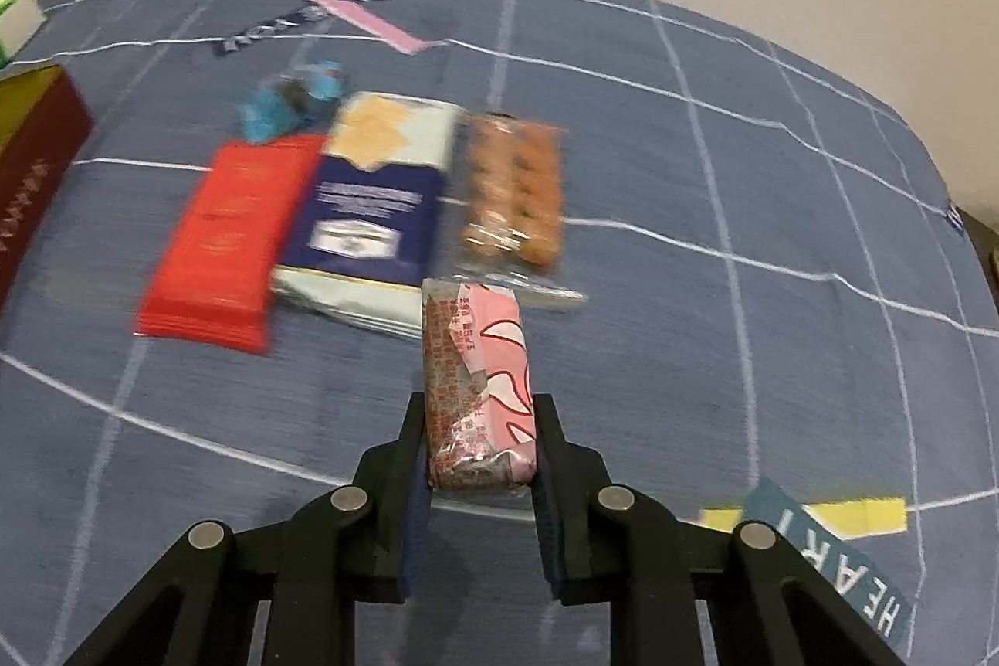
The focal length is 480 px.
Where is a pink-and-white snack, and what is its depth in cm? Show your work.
Position in the image: (475, 369)
Endpoints: (426, 387), (529, 381)
Apparent span = sqrt((529 - 426)^2 + (387 - 381)^2) = 103 px
Actual span ≈ 2.4 cm
Distance from the camera = focal length * actual span / apparent span = 480 * 2.4 / 103 = 11.2 cm
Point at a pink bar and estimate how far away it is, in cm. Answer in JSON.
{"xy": [347, 10], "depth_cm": 29.4}
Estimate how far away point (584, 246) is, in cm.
20.4
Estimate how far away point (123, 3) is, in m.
0.310
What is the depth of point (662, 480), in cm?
15.5
